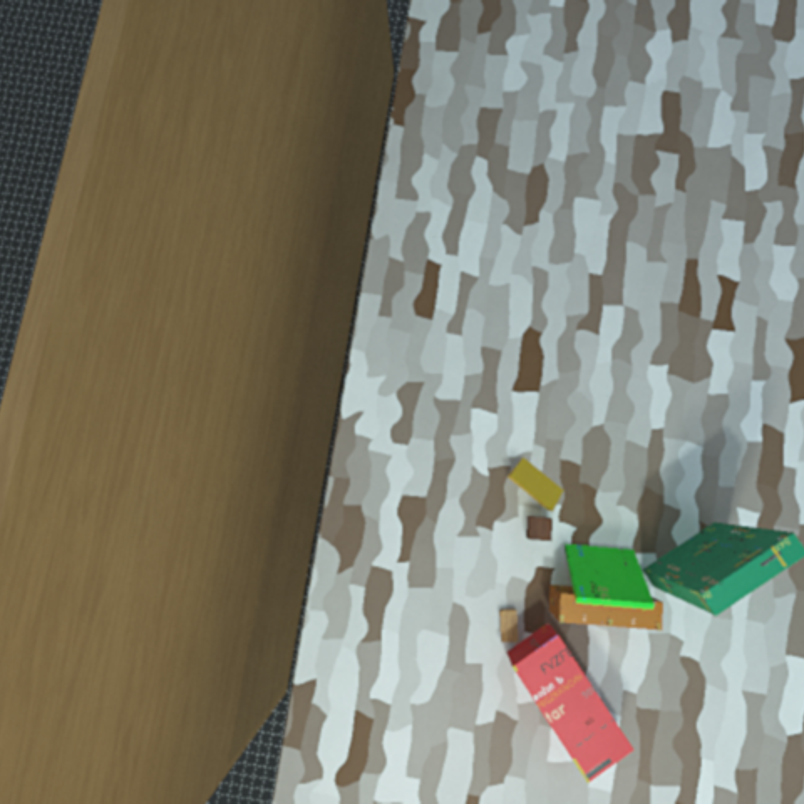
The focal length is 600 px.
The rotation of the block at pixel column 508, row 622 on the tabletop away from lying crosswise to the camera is 88 degrees.
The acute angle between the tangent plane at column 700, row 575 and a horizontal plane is 90 degrees.
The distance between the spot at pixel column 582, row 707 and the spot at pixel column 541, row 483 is 293mm.
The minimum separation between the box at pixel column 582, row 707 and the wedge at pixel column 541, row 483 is 156mm.
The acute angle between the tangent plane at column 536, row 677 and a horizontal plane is 0 degrees.
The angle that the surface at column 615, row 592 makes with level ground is 54 degrees.
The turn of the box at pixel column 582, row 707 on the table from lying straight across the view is 57 degrees.
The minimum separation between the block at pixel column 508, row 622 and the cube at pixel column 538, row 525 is 100mm.
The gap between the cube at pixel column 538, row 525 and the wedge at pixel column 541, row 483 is 10mm.
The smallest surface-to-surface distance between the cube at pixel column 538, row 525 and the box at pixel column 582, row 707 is 115mm.
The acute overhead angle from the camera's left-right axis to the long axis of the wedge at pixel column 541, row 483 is 40 degrees.
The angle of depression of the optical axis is 81 degrees.
